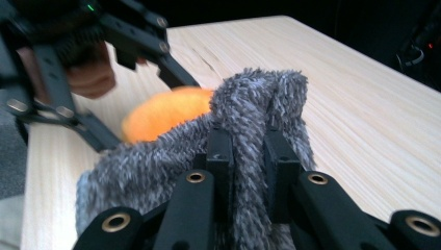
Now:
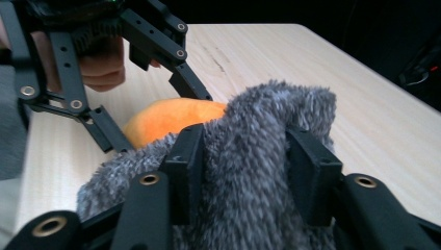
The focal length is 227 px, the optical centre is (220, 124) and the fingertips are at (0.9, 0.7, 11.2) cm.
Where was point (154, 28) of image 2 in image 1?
[135, 28]
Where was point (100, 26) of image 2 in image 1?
[83, 35]
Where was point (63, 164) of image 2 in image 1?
[63, 173]
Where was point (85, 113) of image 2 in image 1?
[74, 118]
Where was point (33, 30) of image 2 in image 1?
[18, 47]
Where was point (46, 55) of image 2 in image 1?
[33, 70]
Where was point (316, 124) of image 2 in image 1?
[291, 107]
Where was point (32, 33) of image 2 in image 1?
[18, 51]
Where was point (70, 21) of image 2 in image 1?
[49, 32]
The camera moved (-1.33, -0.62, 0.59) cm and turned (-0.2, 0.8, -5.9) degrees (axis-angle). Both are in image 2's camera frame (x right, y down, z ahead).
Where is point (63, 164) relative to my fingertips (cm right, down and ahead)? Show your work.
Same point in image 1: (63, 173)
Lens distortion: small
Without the rotation = (63, 173) rotated by (0.2, -0.8, 5.9) degrees = (54, 156)
Shift in x = 54 - 63 = -9 px, too small to triangulate
Estimated depth ≈ 21.6 cm
Right of the camera = (x - centre x) * depth / focal length = (63 - 220) * 21.6 / 227 = -14.9 cm
Down from the camera = (y - centre y) * depth / focal length = (164 - 124) * 21.6 / 227 = 3.8 cm
Offset = (right, down, depth) - fingertips = (-14.9, 3.8, 21.6) - (0.9, 0.7, 11.2) = (-15.8, 3.1, 10.4) cm
Between the fingers? no
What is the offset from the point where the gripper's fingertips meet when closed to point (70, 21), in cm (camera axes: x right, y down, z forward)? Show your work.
Same point in image 1: (49, 32)
Lens distortion: small
Without the rotation = (49, 32) rotated by (0.2, -0.8, 5.9) degrees = (54, 13)
Shift in x = 54 - 70 = -16 px
Pixels from centre = 54 - 220 = -166 px
Depth = (focal length * move right - pixels from centre * move ahead) / shift = (227 * (-1.33) - (-166) * 0.59) / (-16) = (-301.91 - (-97.94)) / (-16) = -203.97 / (-16) = 12.7 cm
Right of the camera ≈ -8.5 cm
Down from the camera ≈ -5.9 cm
Offset = (right, down, depth) - fingertips = (-8.5, -5.9, 12.7) - (0.9, 0.7, 11.2) = (-9.4, -6.6, 1.5) cm
Between the fingers? no
